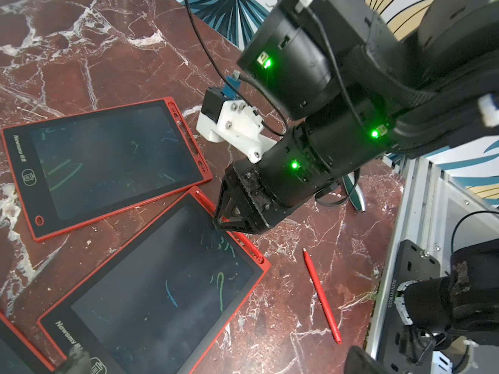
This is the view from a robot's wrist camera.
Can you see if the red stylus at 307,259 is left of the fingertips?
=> no
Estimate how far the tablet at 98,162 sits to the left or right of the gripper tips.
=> 0.151 m left
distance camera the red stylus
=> 0.356 m
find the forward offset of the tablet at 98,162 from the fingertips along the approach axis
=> 0.254 m
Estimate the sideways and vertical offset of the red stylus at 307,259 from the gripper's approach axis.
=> 0.126 m right, then 0.126 m down
